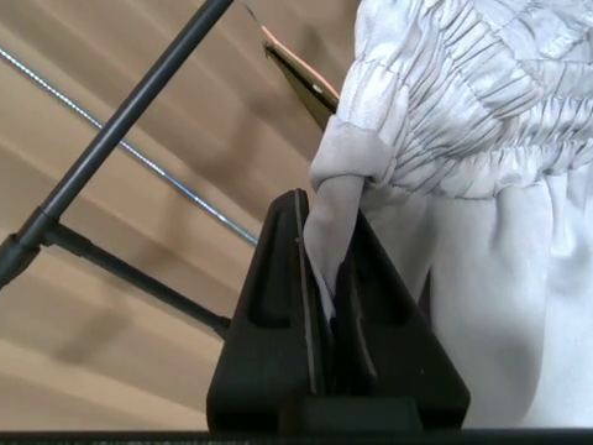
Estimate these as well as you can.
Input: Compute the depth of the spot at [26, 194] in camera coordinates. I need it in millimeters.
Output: About 577 millimeters.
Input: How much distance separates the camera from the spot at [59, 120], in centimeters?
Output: 55.9 centimeters from the camera.
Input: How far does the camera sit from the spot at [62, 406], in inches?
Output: It's about 28.8 inches away.
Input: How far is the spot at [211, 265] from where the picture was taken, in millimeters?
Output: Roughly 768 millimeters from the viewpoint.
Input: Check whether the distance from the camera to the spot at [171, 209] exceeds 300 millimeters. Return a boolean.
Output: True
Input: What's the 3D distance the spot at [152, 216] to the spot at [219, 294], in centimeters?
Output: Around 21.6 centimeters.
